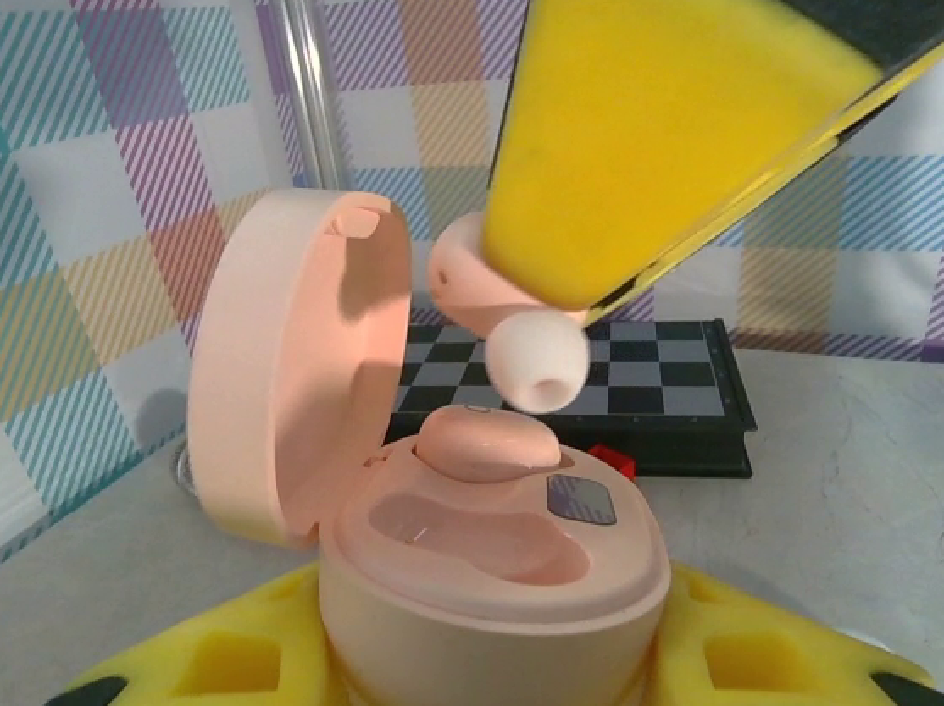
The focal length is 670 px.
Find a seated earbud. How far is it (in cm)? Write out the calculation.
Pixel: (475, 446)
Edge pixels: (416, 444), (558, 444)
Span in pixels = 558 − 416 = 142 px
Actual span ≈ 2.0 cm
Depth = focal length × actual span / span in pixels = 670 × 2.0 / 142 = 9.4 cm
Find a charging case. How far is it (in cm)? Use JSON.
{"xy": [490, 612], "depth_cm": 5.8}
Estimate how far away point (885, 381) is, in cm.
55.7
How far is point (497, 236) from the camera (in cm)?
7.5
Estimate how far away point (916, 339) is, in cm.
65.0
